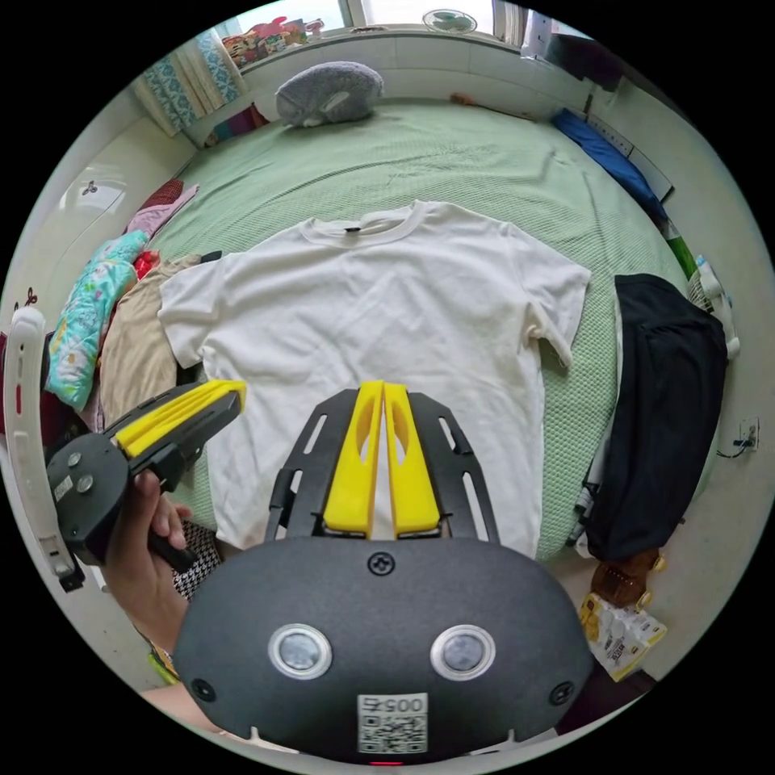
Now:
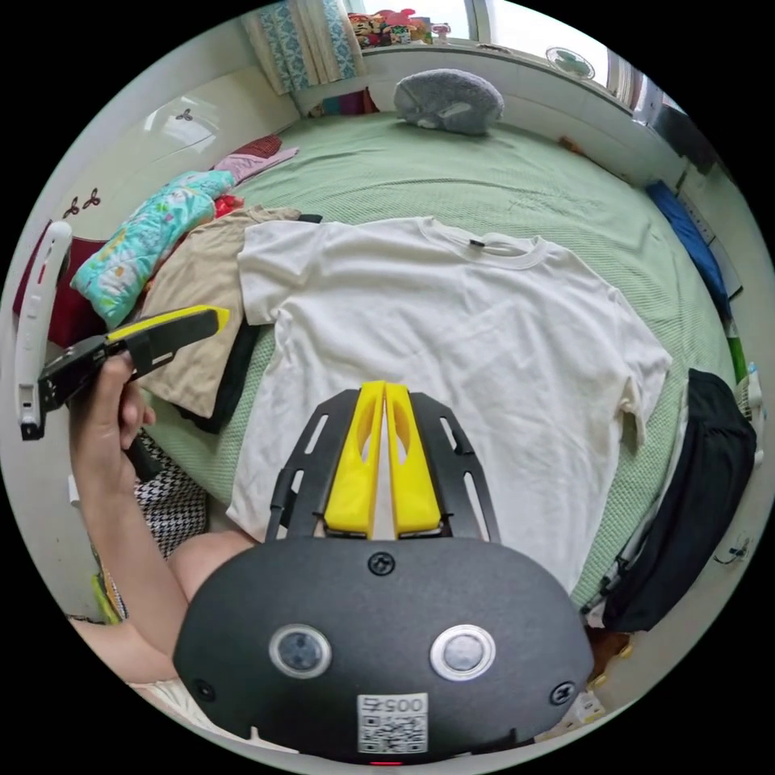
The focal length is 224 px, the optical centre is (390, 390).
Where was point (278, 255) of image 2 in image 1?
[189, 301]
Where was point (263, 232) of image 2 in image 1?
[174, 284]
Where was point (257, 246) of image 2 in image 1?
[172, 299]
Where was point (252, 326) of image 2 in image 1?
[187, 369]
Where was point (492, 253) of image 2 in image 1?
[369, 234]
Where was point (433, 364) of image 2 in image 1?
[334, 352]
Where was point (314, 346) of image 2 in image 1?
[237, 369]
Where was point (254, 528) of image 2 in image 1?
[240, 540]
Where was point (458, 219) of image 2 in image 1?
[338, 210]
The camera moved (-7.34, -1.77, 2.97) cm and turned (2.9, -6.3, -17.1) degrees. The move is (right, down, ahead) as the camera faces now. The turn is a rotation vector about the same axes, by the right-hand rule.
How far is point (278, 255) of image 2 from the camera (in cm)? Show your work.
Match in image 1: (189, 301)
Lens distortion: too large to triangulate
Depth: about 25.9 cm
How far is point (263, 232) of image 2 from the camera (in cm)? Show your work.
Match in image 1: (174, 284)
Lens distortion: too large to triangulate
Depth: about 25.7 cm
